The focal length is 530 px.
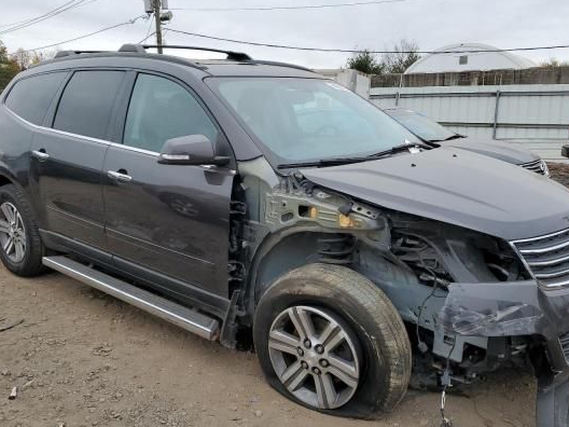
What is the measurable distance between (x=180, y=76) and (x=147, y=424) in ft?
6.67

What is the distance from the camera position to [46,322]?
3987mm

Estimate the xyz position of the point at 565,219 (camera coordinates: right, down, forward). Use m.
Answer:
(1.41, 0.03, 2.62)

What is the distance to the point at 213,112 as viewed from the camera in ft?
10.3

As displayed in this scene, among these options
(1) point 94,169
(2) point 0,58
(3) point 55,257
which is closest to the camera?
(1) point 94,169

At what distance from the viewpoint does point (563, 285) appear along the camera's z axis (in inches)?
97.2

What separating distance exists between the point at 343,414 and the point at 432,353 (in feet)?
1.86

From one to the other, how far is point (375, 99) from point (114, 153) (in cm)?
1330

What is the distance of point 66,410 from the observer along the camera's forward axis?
115 inches

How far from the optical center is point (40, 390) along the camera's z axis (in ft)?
10.2

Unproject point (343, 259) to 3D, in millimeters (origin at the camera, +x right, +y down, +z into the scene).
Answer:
(314, 244, 2819)

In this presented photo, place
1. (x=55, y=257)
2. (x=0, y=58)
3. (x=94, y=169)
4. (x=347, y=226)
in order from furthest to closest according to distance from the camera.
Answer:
(x=0, y=58) → (x=55, y=257) → (x=94, y=169) → (x=347, y=226)

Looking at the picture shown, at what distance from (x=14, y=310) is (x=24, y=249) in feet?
2.10

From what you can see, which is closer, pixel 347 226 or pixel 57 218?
pixel 347 226

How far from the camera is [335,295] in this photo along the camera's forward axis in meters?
2.59

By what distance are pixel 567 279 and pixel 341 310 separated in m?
1.10

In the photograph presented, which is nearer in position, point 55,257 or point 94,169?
point 94,169

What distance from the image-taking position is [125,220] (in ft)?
11.6

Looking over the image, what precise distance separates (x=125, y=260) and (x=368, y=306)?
1.88 meters

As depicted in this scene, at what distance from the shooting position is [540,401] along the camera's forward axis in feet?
8.57

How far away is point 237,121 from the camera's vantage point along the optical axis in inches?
122

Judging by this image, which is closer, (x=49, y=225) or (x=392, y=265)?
(x=392, y=265)

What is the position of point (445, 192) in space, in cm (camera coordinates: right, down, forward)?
(80, -10, 260)
